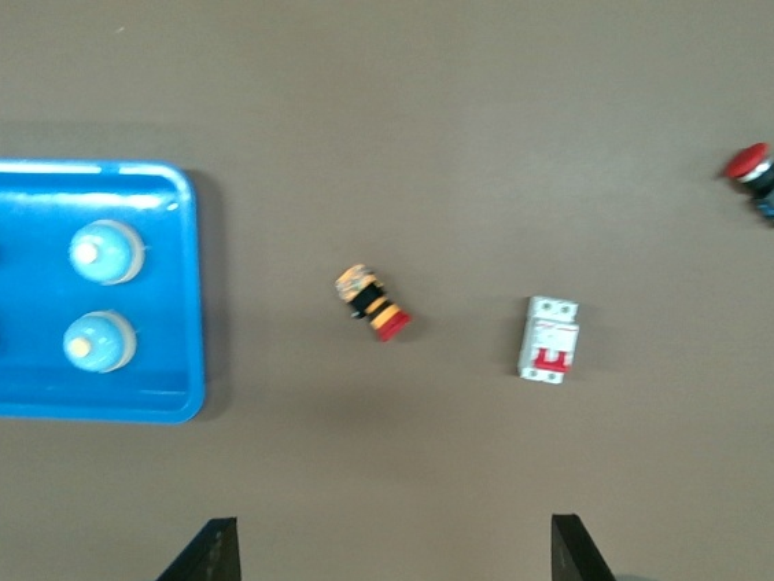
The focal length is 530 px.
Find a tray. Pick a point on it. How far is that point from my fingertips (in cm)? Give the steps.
Where the fingertips would meet: at (394, 525), depth ≈ 16.4 cm
Tray: at (40, 199), depth ≈ 54.7 cm
Ahead = object depth - fingertip depth = 54.7 - 16.4 = 38.3 cm
Right of the fingertips ≈ -39.4 cm
Down from the fingertips ≈ -19.7 cm
Distance = √(ahead² + right² + down²) = √(38.3² + (-39.4)² + (-19.7)²) = 58.4 cm
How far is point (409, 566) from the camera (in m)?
0.59
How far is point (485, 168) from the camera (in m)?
0.51
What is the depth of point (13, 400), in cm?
56.4
